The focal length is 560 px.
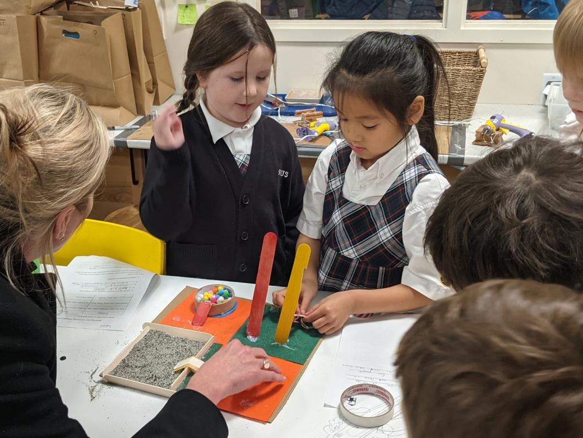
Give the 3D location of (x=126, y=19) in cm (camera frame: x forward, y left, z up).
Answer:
(238, 70, 85)

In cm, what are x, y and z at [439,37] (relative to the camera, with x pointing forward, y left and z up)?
(258, -69, 84)

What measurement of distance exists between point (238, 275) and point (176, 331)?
15.2 inches

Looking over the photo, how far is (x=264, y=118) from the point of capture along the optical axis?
5.01 ft

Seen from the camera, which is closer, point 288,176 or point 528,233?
point 528,233

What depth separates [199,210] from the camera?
1.45 metres

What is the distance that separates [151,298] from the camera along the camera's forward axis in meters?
1.27

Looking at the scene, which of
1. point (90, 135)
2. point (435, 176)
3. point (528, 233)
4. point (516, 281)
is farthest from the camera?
point (435, 176)

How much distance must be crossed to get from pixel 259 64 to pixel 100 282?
2.13ft

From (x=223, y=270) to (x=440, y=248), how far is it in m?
0.83

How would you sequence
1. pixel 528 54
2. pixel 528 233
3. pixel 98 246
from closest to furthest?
1. pixel 528 233
2. pixel 98 246
3. pixel 528 54

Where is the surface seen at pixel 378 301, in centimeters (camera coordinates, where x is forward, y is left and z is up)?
(116, -18, -17)

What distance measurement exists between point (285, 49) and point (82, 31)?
94 cm

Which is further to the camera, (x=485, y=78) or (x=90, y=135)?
(x=485, y=78)

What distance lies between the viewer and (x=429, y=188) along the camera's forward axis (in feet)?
3.84

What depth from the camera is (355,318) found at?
1.18m

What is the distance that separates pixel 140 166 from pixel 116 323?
4.26ft

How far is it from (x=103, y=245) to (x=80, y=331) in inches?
13.5

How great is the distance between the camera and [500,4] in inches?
102

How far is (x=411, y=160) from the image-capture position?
122 cm

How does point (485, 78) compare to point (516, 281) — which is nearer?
point (516, 281)

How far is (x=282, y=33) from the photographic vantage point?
8.81 feet

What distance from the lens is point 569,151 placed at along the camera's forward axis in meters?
0.76
